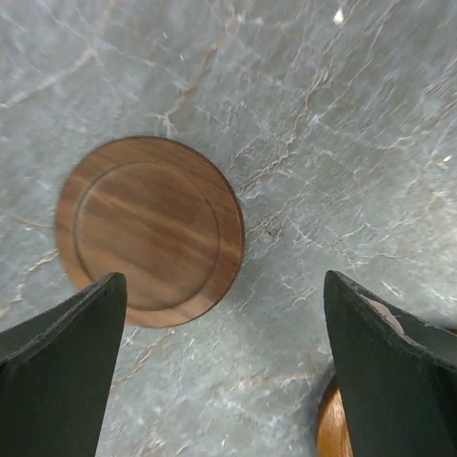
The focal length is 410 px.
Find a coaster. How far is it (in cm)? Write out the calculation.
Position in the image: (149, 224)
Opposite edges: (71, 174), (231, 285)
Size in pixels = sqrt((231 - 71)^2 + (285 - 174)^2) = 195 px
Real size ≈ 8.8 cm
Distance from the camera = focal length * real size / size in pixels = 410 * 8.8 / 195 = 18.5 cm
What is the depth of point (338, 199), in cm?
18.0
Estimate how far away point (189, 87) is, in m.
0.180
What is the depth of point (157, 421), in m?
0.214
